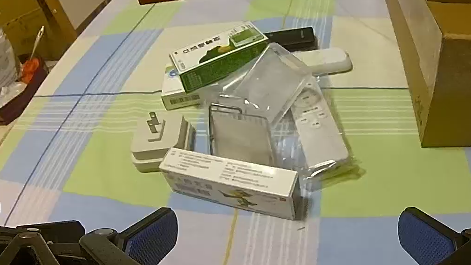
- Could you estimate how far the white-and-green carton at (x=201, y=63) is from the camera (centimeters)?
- approx. 38.4 cm
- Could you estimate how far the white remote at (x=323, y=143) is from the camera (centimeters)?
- approx. 32.7 cm
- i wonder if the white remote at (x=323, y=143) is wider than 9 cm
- no
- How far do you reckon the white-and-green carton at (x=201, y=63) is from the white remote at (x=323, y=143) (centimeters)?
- approx. 16.7 cm
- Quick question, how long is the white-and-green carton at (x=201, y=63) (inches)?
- approx. 4.4 in
